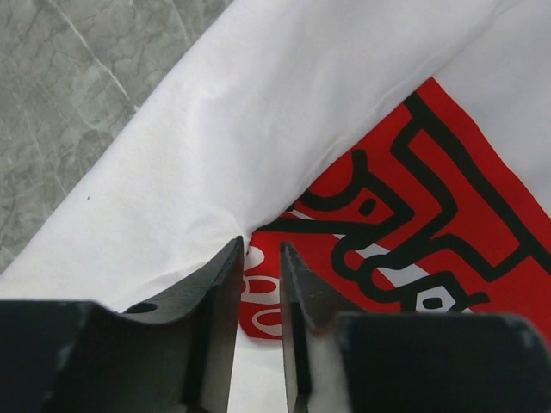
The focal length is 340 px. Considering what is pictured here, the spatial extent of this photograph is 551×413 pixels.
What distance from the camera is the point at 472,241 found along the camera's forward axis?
0.168m

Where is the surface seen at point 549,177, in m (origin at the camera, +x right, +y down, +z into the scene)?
(0.130, -0.015, 0.158)

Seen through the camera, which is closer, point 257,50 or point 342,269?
point 257,50

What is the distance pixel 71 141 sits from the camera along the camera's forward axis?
0.630 feet

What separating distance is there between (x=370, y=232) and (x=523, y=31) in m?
0.112

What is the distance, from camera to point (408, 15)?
0.151m

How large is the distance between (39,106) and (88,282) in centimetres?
10.5

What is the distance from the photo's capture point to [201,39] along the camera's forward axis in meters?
0.161

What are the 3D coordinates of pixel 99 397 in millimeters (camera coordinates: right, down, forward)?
(-22, 23, 41)

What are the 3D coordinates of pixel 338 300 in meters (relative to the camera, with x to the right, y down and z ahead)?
(0.016, 0.023, 0.082)

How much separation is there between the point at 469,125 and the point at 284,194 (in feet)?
0.308

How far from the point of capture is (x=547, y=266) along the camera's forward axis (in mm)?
165

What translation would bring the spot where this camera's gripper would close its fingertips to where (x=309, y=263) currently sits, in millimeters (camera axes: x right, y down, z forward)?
(25, 12, 33)

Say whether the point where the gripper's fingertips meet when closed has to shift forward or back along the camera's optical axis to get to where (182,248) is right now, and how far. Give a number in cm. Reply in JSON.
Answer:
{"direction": "forward", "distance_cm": 2.2}

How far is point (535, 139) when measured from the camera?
6.12 inches

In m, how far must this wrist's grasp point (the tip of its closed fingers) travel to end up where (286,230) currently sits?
0.034

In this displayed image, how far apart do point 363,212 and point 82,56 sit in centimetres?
17.3

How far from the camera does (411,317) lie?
0.033 meters

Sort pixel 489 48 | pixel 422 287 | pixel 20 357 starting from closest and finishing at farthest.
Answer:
pixel 20 357 < pixel 489 48 < pixel 422 287

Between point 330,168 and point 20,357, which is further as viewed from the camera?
point 330,168

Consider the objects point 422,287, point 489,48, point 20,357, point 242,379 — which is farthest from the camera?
point 242,379

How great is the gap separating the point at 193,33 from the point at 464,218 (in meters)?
0.166

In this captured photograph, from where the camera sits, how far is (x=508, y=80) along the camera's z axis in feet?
0.499

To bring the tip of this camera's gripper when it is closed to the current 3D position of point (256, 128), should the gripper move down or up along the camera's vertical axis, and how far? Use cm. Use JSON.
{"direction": "up", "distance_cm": 5.4}

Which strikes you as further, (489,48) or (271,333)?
(271,333)

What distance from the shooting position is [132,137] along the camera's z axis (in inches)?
6.83

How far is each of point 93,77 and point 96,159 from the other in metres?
0.045
